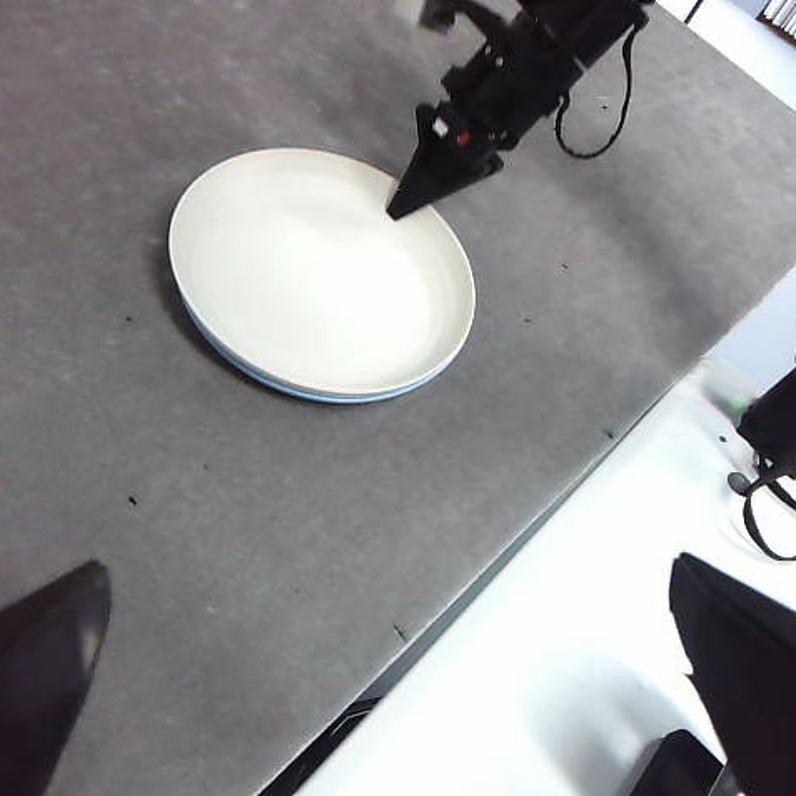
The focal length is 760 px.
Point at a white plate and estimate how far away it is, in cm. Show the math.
Pixel: (341, 302)
Opposite edges: (179, 205), (461, 346)
Span in the image = √((461 − 179)² + (346 − 205)²) = 315 px
Physical span ≈ 20.4 cm
Depth = focal length × physical span / span in the image = 760 × 20.4 / 315 = 49.2 cm
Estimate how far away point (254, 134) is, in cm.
60.1
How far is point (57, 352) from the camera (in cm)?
43.9
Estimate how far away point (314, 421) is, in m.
0.47
